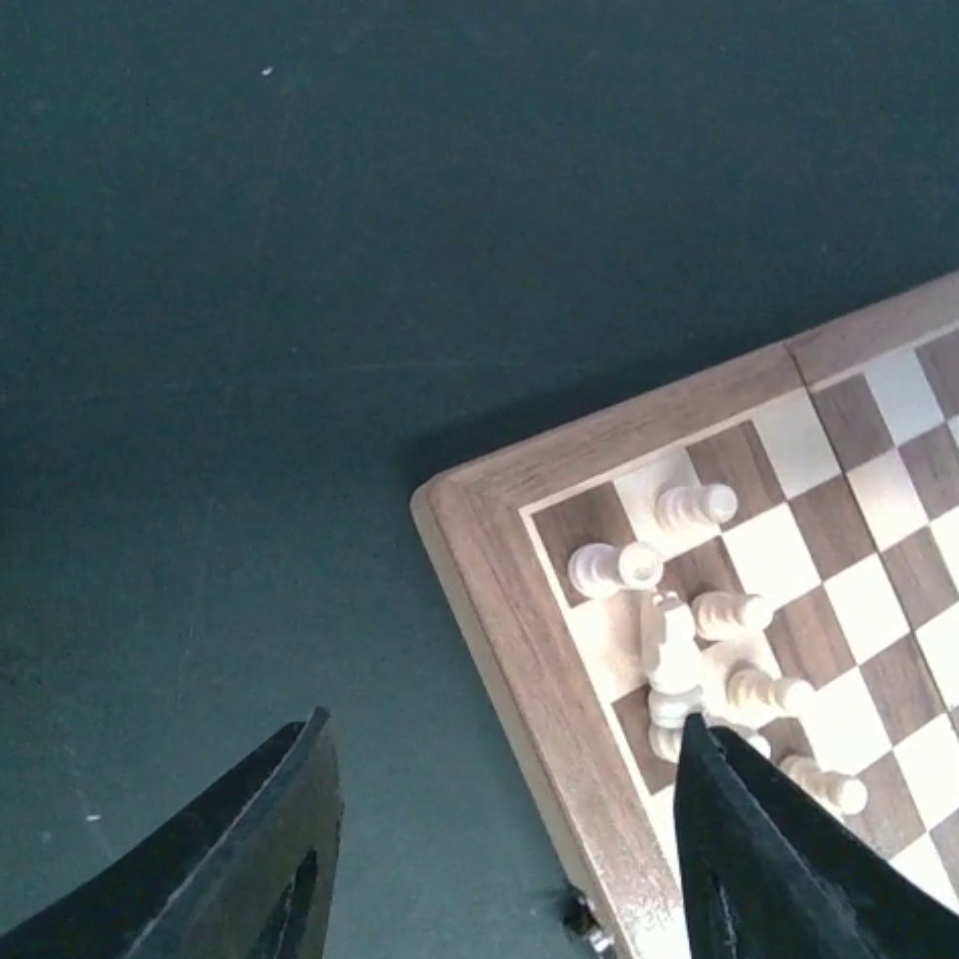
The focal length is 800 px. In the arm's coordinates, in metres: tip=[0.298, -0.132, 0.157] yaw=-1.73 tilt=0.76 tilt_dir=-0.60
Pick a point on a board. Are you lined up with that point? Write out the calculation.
Board: pixel (941, 546)
Where the gripper would land, going straight down: (323, 709)
Error right in the picture ≈ 0.217 m
Error up in the picture ≈ 0.056 m
Picture right, in the arm's axes = (cos(yaw), sin(yaw)) = (cos(-1.73), sin(-1.73)) = (-0.159, -0.987)
Picture up, in the arm's axes = (-sin(yaw), cos(yaw)) = (0.987, -0.159)
Move = error right × picture right + error up × picture up = 0.217 × (-0.159, -0.987) + 0.056 × (0.987, -0.159) = (0.021, -0.223) m
Goal = tip + move = (0.298, -0.132) + (0.021, -0.223) = (0.319, -0.355) m
Length of the move = √(0.021² + (-0.223)²) = 0.224 m
Lined up (within 0.02 m)? 0.224 ≥ 0.02, so no
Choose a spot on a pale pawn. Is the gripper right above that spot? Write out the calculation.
Pale pawn: pixel (605, 568)
Where the gripper would land, going straight down: (323, 709)
Error right in the picture ≈ 0.070 m
Error up in the picture ≈ 0.040 m
Picture right, in the arm's axes = (cos(yaw), sin(yaw)) = (cos(-1.73), sin(-1.73)) = (-0.159, -0.987)
Picture up, in the arm's axes = (-sin(yaw), cos(yaw)) = (0.987, -0.159)
Move = error right × picture right + error up × picture up = 0.070 × (-0.159, -0.987) + 0.040 × (0.987, -0.159) = (0.028, -0.075) m
Goal = tip + move = (0.298, -0.132) + (0.028, -0.075) = (0.326, -0.207) m
Length of the move = √(0.028² + (-0.075)²) = 0.080 m
Lined up (within 0.02 m)? 0.080 ≥ 0.02, so no
